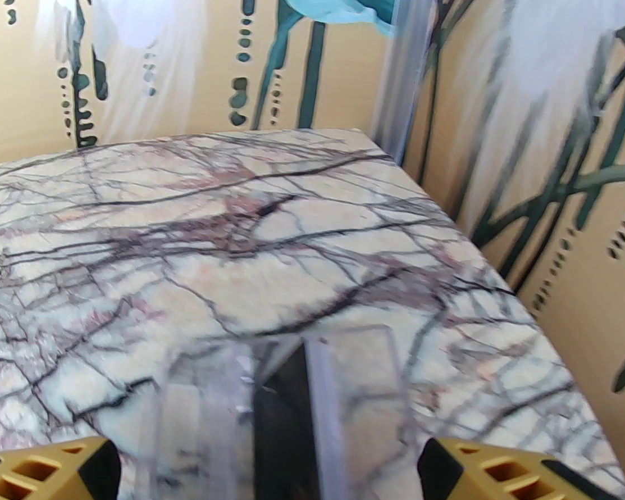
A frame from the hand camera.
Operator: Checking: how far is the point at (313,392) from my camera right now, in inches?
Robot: about 5.5 inches
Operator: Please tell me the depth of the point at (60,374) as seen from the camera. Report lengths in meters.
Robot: about 0.182 meters
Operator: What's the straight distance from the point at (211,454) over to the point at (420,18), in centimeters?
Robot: about 55.7 centimeters
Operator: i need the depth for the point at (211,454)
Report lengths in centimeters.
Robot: about 17.0 centimeters
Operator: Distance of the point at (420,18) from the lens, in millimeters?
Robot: about 445 millimeters
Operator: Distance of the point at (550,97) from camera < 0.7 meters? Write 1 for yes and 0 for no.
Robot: 1
